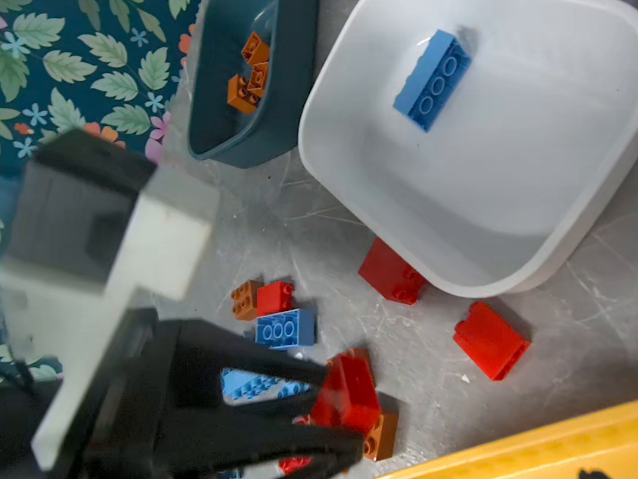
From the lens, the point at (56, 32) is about 73.9 cm away.
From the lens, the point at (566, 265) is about 22.9 cm away.
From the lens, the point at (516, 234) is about 25.5 cm away.
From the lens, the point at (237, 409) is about 17.8 cm away.
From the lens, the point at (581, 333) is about 21.6 cm away.
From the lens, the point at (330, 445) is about 15.5 cm away.
